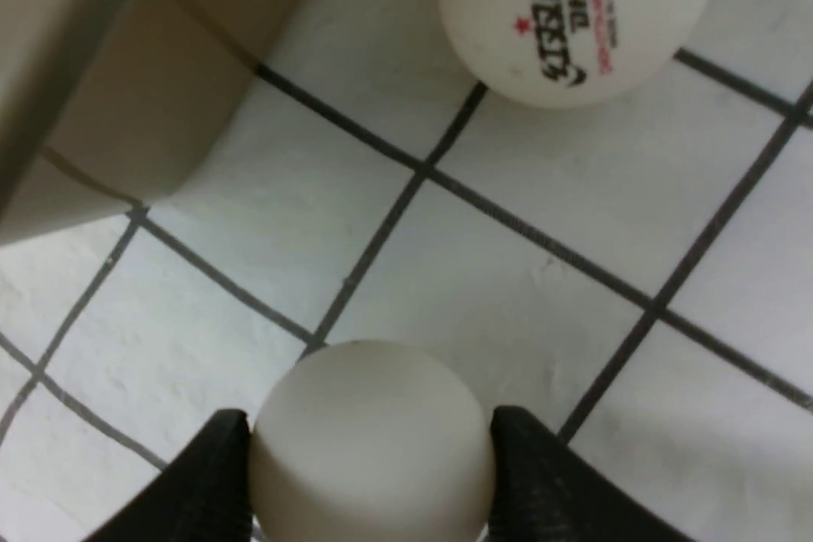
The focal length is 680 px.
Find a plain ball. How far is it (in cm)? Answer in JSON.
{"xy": [373, 460], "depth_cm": 9.3}
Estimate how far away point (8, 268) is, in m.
0.156
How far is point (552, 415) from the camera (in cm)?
12.8
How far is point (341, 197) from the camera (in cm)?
13.7
